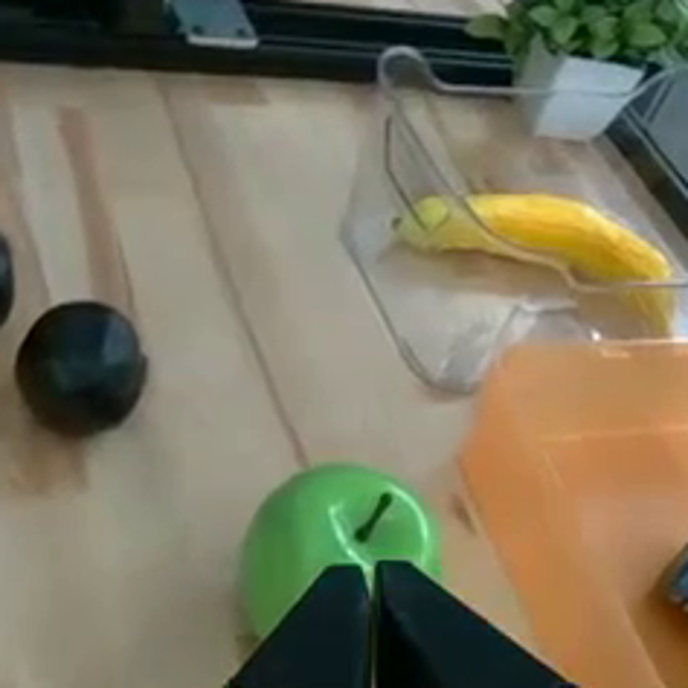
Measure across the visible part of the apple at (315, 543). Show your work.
Actual size: about 7.4 cm
Endpoints: (238, 571), (421, 505)
Size in pixels = sqrt((421 - 238)^2 + (571 - 505)^2) = 195 px
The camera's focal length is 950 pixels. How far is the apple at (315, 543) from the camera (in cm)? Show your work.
Depth = focal length * actual size / size in pixels = 950 * 7.4 / 195 = 36.1 cm
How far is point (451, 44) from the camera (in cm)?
72.5
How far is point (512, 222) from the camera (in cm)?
56.4
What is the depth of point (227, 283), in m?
0.517
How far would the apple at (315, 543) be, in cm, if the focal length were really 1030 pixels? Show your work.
Depth = focal length * actual size / size in pixels = 1030 * 7.4 / 195 = 39.1 cm
